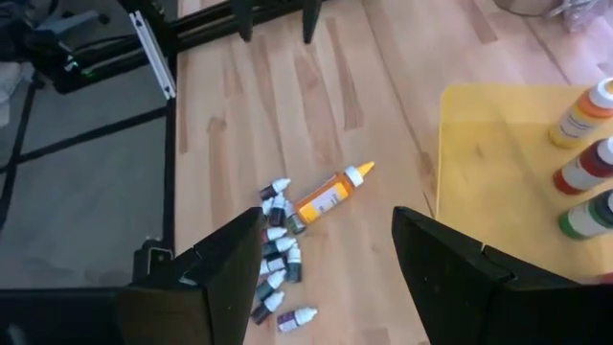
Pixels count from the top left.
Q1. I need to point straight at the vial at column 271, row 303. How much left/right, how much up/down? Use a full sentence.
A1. Aiming the tool tip at the vial at column 271, row 303 without moving forward requires 51 mm left and 232 mm down.

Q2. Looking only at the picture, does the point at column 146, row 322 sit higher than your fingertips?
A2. No.

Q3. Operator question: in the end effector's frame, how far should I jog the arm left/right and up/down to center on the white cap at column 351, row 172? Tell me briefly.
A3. Move the gripper 51 mm right and 90 mm down.

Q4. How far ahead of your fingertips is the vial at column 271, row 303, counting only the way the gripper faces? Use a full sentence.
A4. Moving straight along its axis, the tool tip reaches the level of the vial at column 271, row 303 after 203 mm.

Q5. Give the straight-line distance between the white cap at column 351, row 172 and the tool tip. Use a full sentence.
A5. The white cap at column 351, row 172 is located 300 mm from the end effector's fingertips.

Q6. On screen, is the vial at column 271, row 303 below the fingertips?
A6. Yes.

